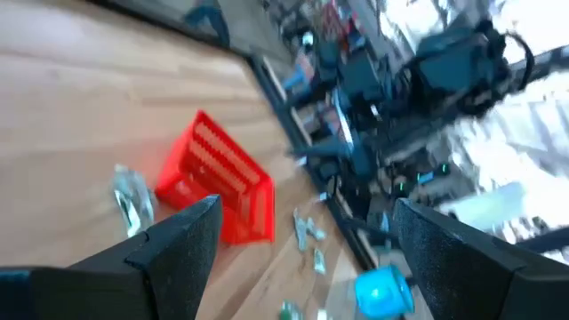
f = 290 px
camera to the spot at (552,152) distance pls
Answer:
317.4 cm
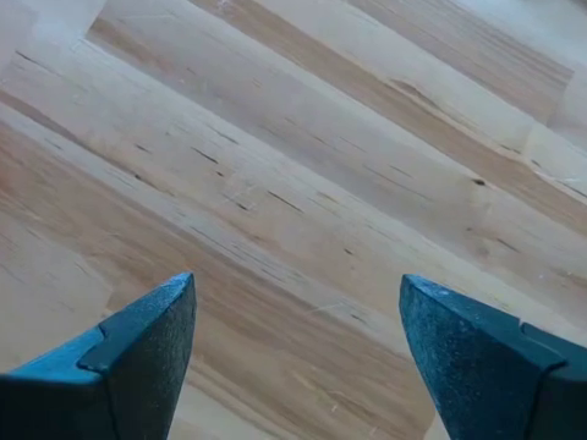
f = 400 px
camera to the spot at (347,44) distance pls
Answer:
20.9 cm
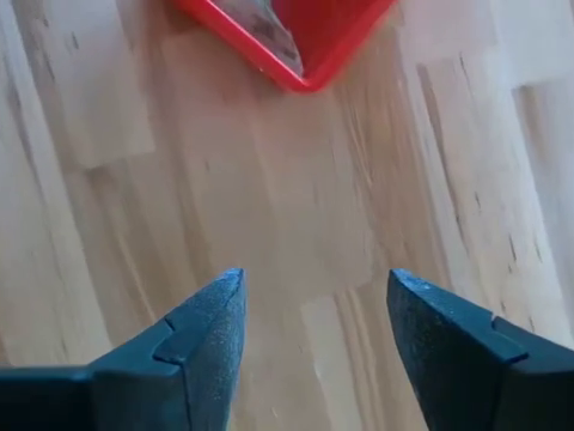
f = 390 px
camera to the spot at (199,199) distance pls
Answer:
18.1 cm
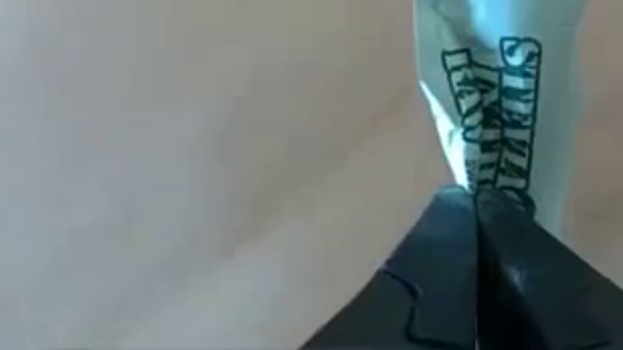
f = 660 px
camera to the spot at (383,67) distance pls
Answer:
13.0 cm
